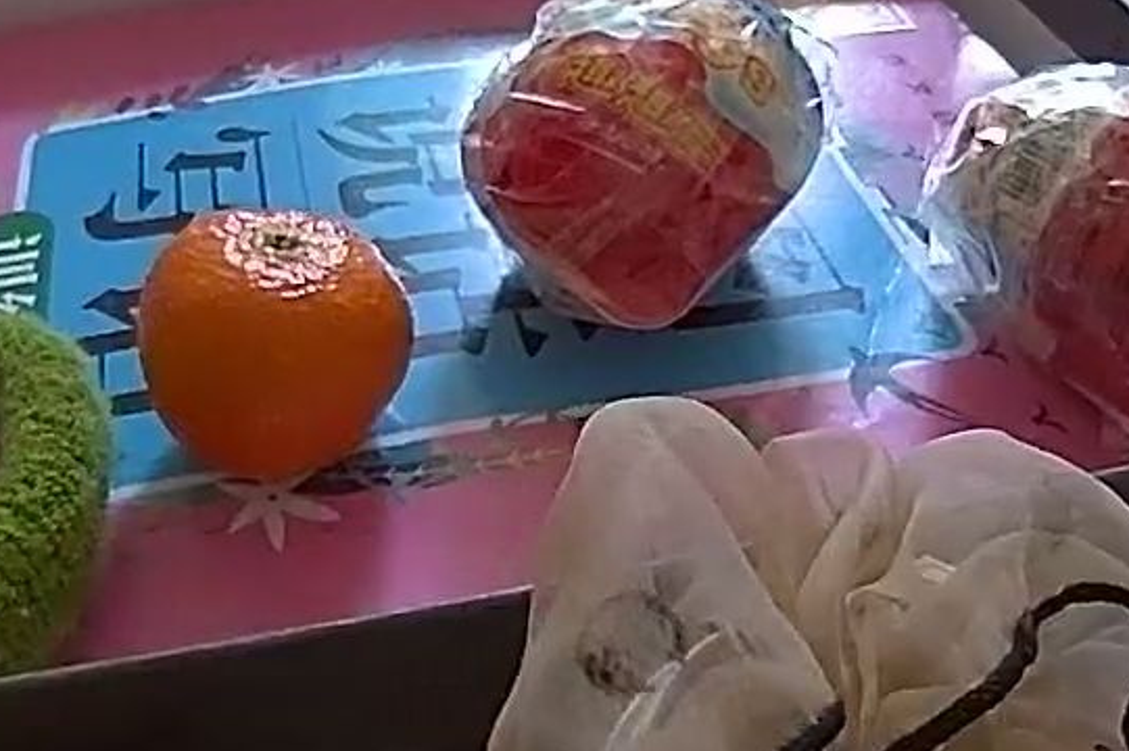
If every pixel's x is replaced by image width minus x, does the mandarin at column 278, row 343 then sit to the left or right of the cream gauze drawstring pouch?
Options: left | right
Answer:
right
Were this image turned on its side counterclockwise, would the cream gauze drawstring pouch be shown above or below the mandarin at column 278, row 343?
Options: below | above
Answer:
above
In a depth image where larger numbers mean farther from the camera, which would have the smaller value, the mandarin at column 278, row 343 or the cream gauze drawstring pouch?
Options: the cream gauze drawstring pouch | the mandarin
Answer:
the cream gauze drawstring pouch
